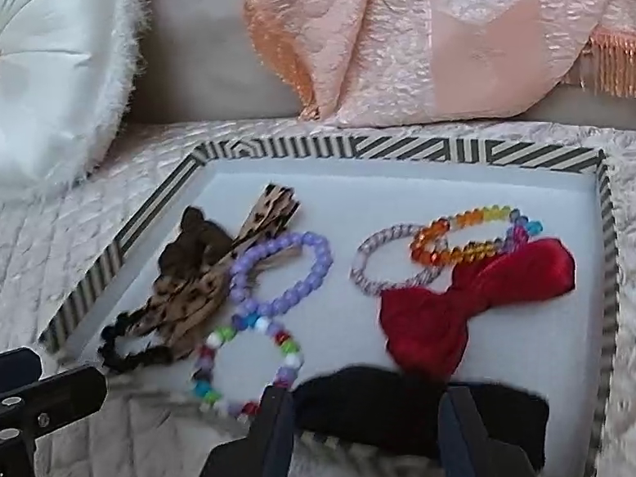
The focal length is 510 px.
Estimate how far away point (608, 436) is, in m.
0.208
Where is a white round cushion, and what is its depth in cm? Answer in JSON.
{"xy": [42, 50], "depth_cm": 42.9}
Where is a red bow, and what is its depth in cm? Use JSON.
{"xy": [423, 323], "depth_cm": 25.6}
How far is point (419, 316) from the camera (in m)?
0.259
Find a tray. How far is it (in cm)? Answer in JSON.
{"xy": [355, 183], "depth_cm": 38.1}
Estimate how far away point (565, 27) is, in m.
0.320
